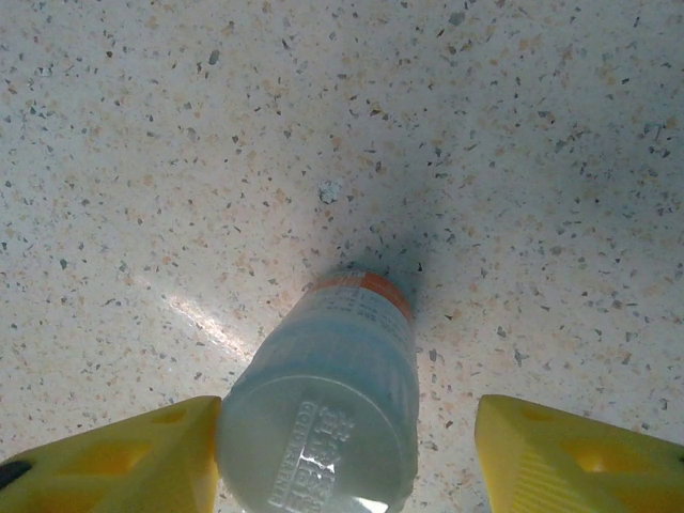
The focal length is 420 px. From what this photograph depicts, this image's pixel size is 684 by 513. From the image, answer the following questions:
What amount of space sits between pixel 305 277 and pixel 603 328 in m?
0.110

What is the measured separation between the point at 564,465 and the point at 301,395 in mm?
43

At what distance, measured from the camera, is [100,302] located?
175 mm

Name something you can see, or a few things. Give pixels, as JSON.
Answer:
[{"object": "orange band", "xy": [363, 282]}]

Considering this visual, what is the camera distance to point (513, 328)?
0.154m

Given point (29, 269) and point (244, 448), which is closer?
point (244, 448)

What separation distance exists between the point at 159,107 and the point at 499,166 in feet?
0.414

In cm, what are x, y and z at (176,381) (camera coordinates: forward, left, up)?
(17.6, 7.1, -5.1)

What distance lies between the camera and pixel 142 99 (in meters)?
0.157

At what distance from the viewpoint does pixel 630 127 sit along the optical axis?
0.448 ft

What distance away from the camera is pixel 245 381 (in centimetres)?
7.9

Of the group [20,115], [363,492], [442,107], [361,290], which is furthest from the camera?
[20,115]

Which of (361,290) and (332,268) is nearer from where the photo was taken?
(361,290)

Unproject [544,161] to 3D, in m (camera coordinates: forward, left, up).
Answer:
(0.142, -0.069, 0.034)

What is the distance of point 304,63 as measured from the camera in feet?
0.481

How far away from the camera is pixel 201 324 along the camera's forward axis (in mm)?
170

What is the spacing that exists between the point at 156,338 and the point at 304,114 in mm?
109

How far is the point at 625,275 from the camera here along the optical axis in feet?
0.476
